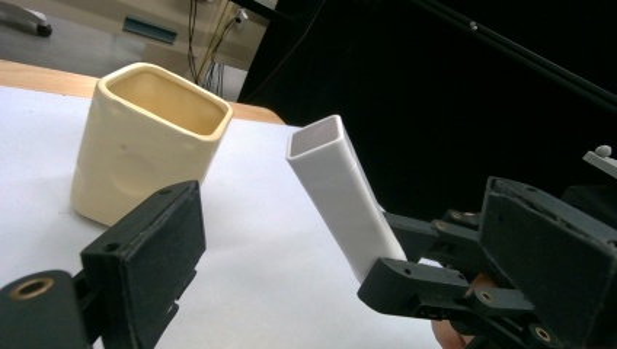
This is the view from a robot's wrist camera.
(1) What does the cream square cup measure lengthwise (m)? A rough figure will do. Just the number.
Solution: 0.13
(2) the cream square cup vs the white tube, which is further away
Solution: cream square cup
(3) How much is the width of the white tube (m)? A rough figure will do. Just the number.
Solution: 0.02
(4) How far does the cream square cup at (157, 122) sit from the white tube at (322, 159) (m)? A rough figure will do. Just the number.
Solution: 0.14
